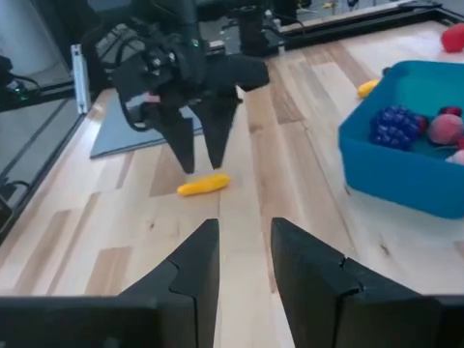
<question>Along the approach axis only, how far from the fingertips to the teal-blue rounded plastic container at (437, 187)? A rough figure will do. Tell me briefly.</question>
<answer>About 15cm, forward only.</answer>
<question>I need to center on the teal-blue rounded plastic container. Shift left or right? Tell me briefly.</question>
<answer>Right!</answer>
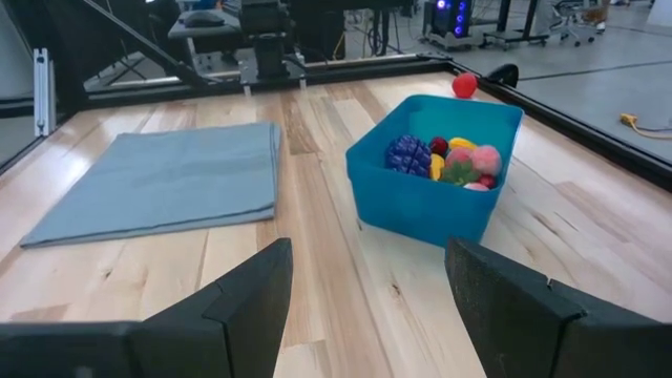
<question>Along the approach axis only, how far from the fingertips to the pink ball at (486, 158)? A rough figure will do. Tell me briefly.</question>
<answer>About 23cm, forward only.</answer>
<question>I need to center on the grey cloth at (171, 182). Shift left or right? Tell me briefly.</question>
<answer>Left!</answer>
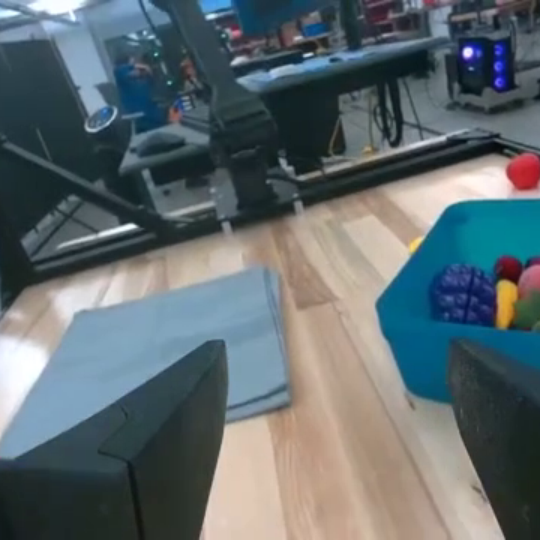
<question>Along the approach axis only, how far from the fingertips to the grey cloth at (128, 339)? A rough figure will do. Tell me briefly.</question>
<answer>About 33cm, forward only.</answer>
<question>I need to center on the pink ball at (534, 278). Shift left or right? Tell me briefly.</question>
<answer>Right!</answer>
